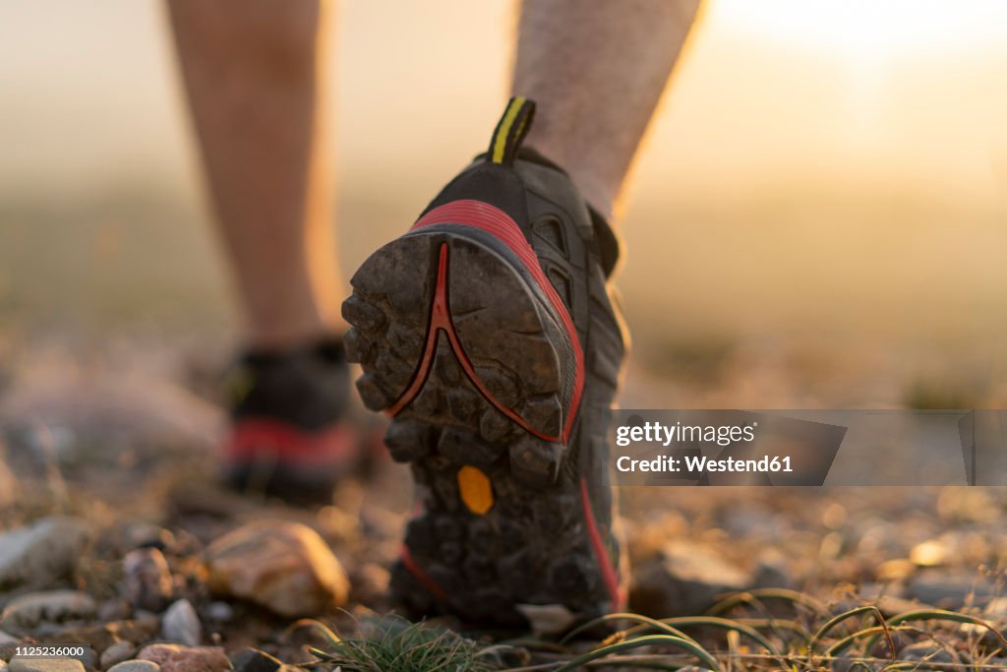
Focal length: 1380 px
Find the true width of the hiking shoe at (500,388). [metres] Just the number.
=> 0.109
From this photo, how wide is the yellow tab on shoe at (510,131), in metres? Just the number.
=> 0.013
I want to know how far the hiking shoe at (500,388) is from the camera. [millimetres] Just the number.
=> 564
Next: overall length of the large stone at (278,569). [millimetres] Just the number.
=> 71
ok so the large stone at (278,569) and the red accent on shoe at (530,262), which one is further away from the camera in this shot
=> large stone
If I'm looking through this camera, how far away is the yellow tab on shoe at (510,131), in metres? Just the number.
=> 0.602
